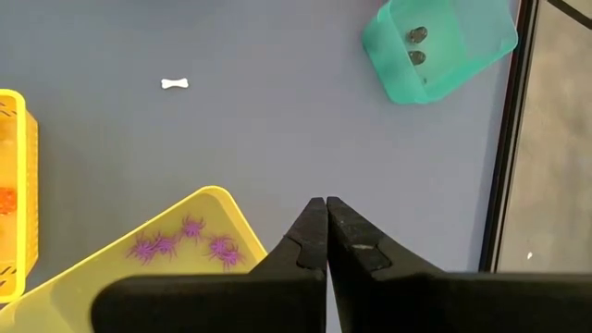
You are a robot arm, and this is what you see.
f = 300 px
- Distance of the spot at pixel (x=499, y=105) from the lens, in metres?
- 0.476 metres.
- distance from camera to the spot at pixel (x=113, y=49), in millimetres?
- 290 millimetres.
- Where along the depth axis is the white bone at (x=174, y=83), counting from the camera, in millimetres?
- 305 millimetres.
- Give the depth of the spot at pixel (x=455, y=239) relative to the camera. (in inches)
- 17.2 inches.
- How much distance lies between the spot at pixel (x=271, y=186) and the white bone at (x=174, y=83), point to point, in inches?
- 5.8 inches.
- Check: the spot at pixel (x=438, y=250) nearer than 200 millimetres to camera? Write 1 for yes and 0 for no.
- 0
